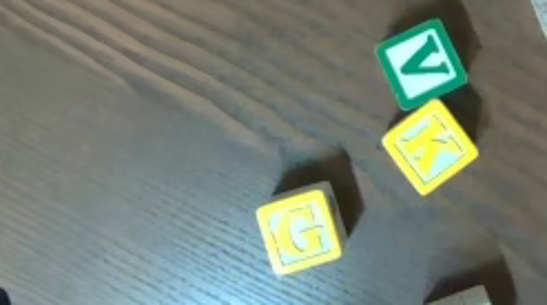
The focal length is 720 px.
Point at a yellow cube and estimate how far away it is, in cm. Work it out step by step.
Pixel: (428, 144)
Opposite edges: (399, 169), (458, 125)
Size in the image = √((458 - 399)² + (169 - 125)²) = 74 px
Physical size ≈ 3.0 cm
Distance = focal length × physical size / size in the image = 720 × 3.0 / 74 = 29.2 cm
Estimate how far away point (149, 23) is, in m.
0.34
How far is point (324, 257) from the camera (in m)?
0.30
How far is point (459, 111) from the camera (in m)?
0.33
